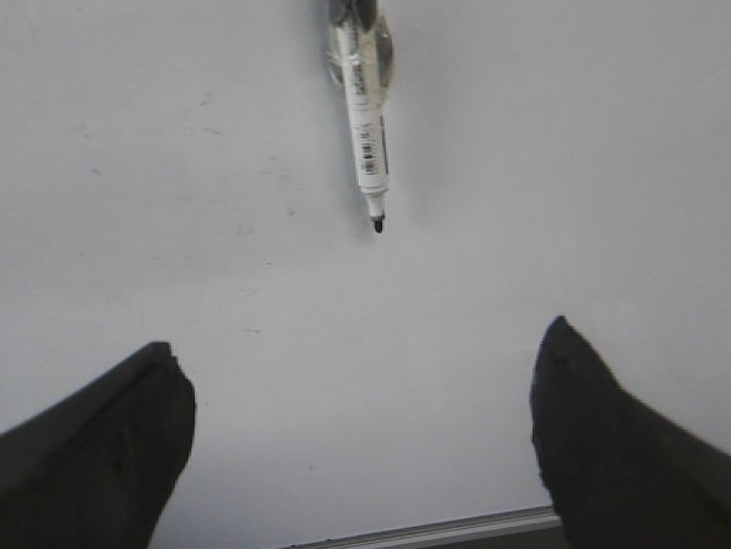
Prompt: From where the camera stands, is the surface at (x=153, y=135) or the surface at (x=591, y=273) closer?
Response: The surface at (x=153, y=135)

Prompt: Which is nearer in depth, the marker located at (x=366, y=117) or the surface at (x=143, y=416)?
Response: The surface at (x=143, y=416)

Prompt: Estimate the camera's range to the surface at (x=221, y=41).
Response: 26.6 centimetres

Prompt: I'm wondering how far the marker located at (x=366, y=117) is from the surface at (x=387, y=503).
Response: 24.6 centimetres

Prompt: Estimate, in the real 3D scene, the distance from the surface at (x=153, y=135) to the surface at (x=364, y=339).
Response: 15.1 centimetres

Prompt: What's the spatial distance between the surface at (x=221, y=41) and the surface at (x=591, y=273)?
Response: 22.2 centimetres

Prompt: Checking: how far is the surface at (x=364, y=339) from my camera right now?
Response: 33.5 centimetres

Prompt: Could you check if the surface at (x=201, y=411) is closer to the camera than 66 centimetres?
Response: Yep

